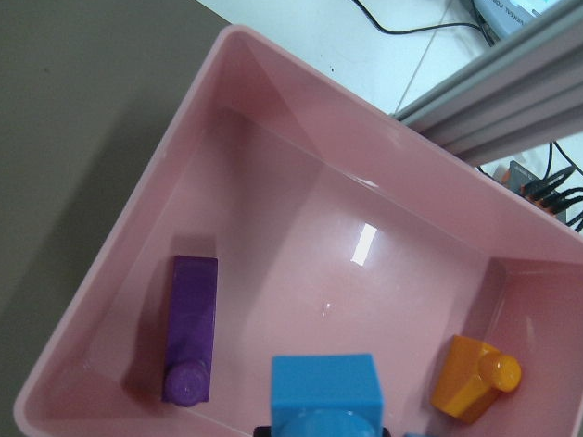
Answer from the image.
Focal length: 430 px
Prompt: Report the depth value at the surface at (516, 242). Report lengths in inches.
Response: about 13.7 in

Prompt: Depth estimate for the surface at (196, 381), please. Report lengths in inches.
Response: about 11.0 in

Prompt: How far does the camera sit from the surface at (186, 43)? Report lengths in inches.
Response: about 13.8 in

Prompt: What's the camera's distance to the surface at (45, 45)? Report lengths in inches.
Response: about 12.6 in

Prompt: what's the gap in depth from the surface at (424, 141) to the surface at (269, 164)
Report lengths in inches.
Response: about 2.9 in

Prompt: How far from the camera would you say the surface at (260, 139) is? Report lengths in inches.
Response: about 13.9 in

